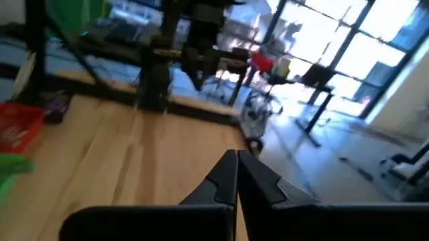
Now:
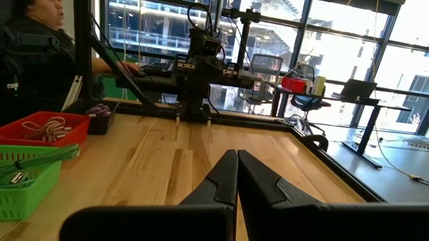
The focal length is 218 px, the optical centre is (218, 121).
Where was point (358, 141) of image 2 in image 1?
[309, 120]
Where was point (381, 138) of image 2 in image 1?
[329, 119]
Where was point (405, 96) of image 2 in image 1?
[360, 83]
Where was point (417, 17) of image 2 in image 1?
[388, 11]
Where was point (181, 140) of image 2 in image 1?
[135, 134]
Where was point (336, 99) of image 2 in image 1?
[298, 81]
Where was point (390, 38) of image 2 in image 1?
[360, 26]
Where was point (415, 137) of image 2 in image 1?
[356, 121]
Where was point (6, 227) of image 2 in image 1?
out of view
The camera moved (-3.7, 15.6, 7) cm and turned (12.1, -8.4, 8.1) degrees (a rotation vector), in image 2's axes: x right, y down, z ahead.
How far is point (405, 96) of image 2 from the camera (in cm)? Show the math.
Match in image 1: (360, 83)
Lens distortion: small
Corrected for the turn = (360, 83) rotated by (-12.1, 8.4, -8.1) degrees = (402, 104)
Parallax in y = 104 - 96 = 8 px, too small to triangulate
Estimated depth: about 374.5 cm
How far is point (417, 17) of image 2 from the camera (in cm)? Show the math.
Match in image 1: (388, 11)
Lens distortion: small
Corrected for the turn = (388, 11) rotated by (-12.1, 8.4, -8.1) degrees = (410, 29)
Parallax in y = 29 - 17 = 12 px
Pixels from centre = 29 - 121 = -92 px
Depth = (focal length * move down - pixels from centre * move ahead) / parallax = (218 * 15.6 - (-92) * 7) / 12 = (3400.8 - (-644)) / 12 = 4044.8 / 12 = 337.1 cm
